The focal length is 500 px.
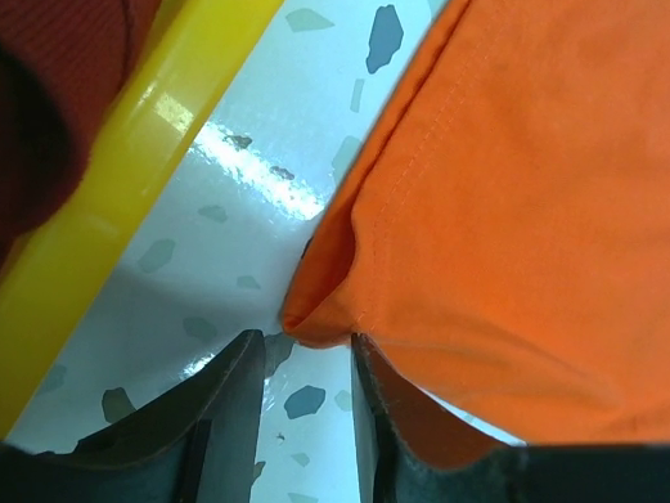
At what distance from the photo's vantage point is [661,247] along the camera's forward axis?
0.264 metres

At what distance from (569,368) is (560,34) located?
5.96 inches

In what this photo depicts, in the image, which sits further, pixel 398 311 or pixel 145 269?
pixel 398 311

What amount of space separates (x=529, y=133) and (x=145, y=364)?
163 mm

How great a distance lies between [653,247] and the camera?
0.261 m

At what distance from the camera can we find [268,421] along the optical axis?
16.8 cm

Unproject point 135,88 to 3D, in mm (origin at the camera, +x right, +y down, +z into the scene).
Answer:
(-29, -24, 72)

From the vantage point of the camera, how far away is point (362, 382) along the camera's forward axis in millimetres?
107

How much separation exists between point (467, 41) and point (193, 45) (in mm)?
129

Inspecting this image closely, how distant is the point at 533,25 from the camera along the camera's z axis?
0.620 ft

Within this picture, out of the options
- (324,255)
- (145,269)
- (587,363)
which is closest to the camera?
(145,269)

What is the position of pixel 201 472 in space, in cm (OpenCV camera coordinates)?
(-2.0, 3.3, 7.3)

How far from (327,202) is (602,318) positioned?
0.171 meters

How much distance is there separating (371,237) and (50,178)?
0.115 meters

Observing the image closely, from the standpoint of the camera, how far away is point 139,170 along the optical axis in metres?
0.074

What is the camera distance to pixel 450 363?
19.8cm

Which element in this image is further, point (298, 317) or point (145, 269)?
point (298, 317)

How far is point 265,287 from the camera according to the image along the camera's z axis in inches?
6.21

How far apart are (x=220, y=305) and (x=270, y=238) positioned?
25 mm

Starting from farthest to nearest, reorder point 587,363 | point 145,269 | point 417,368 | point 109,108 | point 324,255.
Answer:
point 587,363 → point 417,368 → point 324,255 → point 145,269 → point 109,108

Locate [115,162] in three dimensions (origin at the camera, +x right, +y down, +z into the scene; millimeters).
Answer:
(-32, -13, 72)

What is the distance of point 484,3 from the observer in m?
0.176
